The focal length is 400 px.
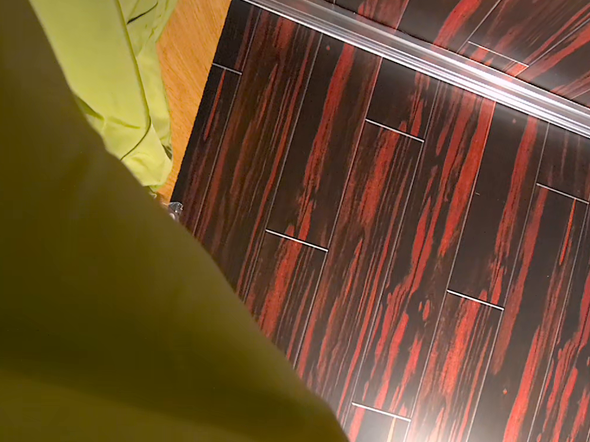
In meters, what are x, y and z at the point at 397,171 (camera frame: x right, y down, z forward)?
(0.188, -0.080, 0.699)

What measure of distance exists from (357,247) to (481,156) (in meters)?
0.277

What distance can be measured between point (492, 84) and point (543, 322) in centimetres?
41.4

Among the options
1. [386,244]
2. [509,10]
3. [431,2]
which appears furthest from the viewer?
[386,244]

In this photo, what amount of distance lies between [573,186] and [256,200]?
58.3 centimetres

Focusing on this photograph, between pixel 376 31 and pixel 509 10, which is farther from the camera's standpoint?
pixel 376 31

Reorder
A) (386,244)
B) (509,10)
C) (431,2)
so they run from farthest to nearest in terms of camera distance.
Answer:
(386,244)
(431,2)
(509,10)

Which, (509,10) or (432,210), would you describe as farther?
(432,210)

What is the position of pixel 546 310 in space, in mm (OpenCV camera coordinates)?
(465, 153, 669)

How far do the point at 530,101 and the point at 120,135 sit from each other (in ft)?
2.225

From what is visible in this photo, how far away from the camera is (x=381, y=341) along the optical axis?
67.0cm

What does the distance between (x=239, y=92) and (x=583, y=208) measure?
2.148ft

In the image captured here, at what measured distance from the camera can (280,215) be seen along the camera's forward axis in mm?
694

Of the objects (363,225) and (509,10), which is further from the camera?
(363,225)

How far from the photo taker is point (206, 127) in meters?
0.710

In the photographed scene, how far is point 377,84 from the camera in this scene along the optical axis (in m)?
0.715

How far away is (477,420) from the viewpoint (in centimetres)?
65.3

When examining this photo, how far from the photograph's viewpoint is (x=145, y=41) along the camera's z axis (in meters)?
0.376

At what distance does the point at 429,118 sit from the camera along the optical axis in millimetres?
708

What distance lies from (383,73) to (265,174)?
0.270 m

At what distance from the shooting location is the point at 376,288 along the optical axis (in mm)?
679

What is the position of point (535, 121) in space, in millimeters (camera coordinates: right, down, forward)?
(448, -172, 706)

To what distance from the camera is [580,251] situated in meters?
0.679
